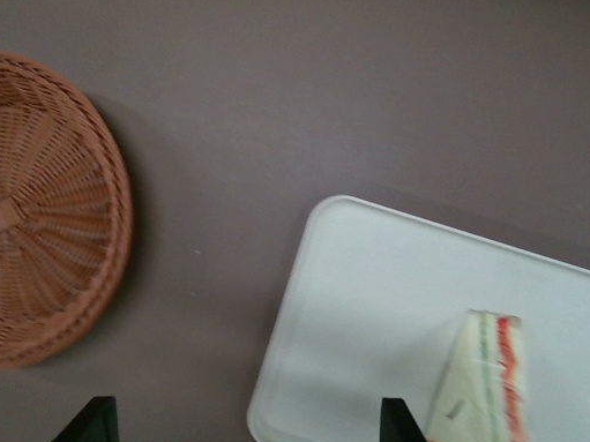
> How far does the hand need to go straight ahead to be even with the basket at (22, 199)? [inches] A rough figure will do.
12 in
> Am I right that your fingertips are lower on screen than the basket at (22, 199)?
yes
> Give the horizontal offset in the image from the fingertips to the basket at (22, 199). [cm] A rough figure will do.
left 25 cm
